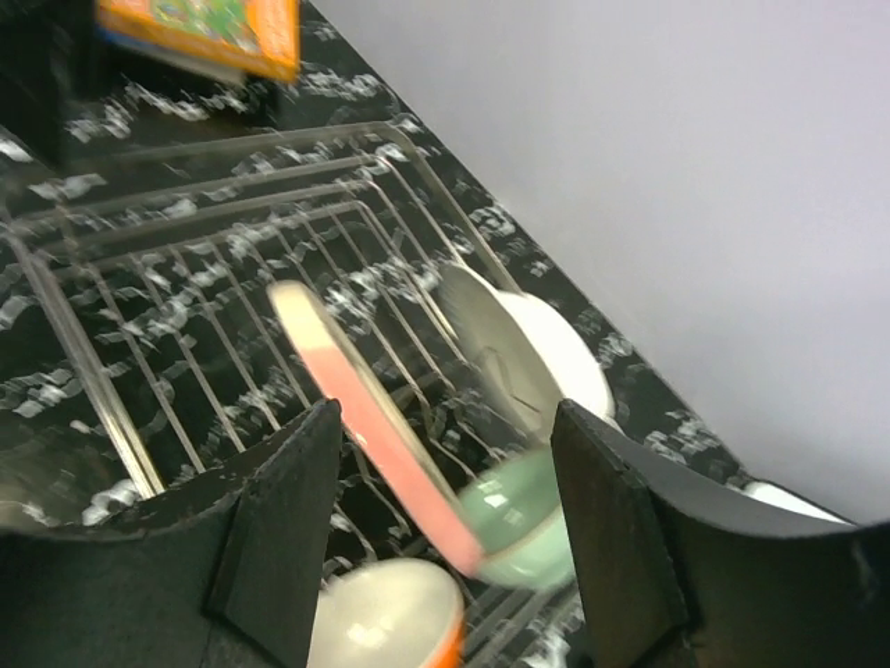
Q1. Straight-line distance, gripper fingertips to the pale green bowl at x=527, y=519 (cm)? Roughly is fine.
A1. 27

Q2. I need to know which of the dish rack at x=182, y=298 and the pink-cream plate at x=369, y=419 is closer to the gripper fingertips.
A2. pink-cream plate

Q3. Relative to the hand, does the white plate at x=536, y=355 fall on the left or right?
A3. right

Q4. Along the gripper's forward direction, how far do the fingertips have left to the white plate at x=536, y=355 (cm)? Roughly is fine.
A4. 12

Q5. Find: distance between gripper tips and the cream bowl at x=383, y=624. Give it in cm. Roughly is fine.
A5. 25

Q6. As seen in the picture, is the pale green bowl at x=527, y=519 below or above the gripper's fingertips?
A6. below

